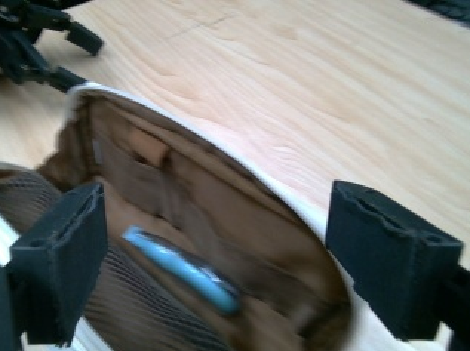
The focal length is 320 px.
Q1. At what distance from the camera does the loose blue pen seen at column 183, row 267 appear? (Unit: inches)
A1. Around 8.7 inches.

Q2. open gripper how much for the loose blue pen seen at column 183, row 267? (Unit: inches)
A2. Somewhere near 0.7 inches.

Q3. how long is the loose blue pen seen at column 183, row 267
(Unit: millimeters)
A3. Roughly 95 millimeters at its longest.

